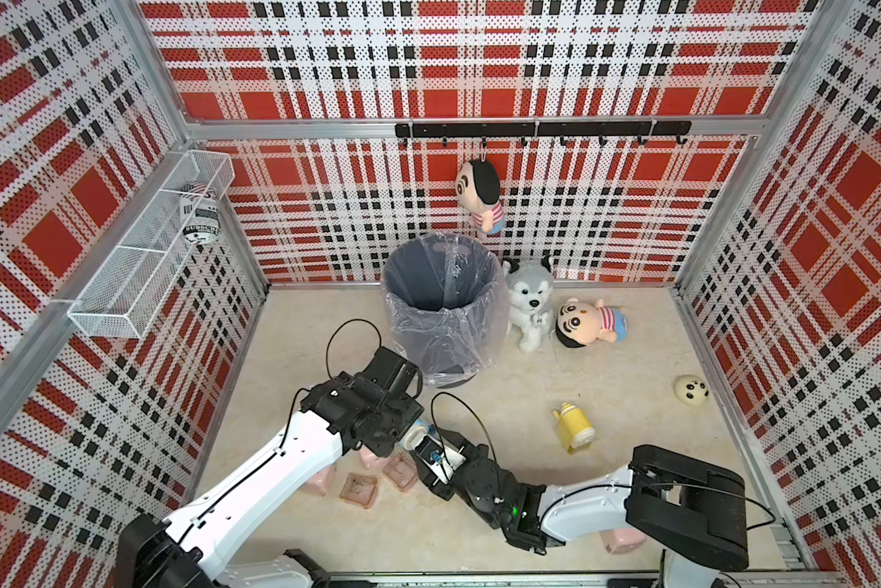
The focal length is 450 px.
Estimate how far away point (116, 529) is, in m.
0.74
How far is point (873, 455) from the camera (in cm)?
71.8
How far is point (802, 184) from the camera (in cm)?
85.4
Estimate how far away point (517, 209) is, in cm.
111.7
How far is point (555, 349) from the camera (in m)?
1.10
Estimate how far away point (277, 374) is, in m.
1.06
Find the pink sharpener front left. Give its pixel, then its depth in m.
(319, 483), 0.824 m
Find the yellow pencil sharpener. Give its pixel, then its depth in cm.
(576, 430), 88.2 cm
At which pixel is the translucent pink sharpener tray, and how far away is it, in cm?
(361, 491), 87.9 cm
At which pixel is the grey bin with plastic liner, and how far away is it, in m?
(446, 296), 0.990 m
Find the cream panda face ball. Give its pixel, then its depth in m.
(690, 391), 0.980 m
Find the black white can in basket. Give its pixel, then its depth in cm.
(200, 214), 78.9 cm
